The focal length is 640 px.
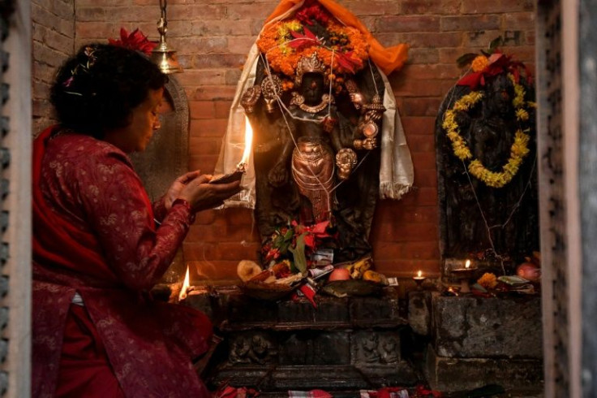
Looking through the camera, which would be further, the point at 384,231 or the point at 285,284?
the point at 384,231

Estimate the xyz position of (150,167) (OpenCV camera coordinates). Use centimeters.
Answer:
(-107, -23, 464)

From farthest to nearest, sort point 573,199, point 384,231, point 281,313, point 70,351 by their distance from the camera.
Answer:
point 384,231 → point 281,313 → point 70,351 → point 573,199

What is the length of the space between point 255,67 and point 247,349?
189 cm

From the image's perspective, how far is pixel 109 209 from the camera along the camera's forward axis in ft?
7.39

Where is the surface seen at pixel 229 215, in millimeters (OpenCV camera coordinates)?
(-511, 123, 4738)

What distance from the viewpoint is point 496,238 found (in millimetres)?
4352

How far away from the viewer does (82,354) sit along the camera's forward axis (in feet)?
7.63

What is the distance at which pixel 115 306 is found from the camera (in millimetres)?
2410

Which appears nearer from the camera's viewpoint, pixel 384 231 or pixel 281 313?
pixel 281 313

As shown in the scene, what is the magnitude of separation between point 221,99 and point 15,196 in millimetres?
3141

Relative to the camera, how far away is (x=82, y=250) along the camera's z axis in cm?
229

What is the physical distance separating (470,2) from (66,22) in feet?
9.52

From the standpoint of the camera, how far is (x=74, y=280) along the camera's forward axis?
2.36 m

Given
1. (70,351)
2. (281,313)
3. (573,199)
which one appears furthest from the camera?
(281,313)

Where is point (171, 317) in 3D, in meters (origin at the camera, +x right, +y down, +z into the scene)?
(-0.54, 0.51, 2.74)

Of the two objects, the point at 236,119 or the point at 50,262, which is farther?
the point at 236,119

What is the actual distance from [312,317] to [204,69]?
1.99 meters

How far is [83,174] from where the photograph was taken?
2.28m

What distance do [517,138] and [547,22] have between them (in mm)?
2530

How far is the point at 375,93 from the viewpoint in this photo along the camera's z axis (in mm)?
4430

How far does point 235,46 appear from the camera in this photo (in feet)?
15.3

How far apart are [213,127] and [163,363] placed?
2.57 m
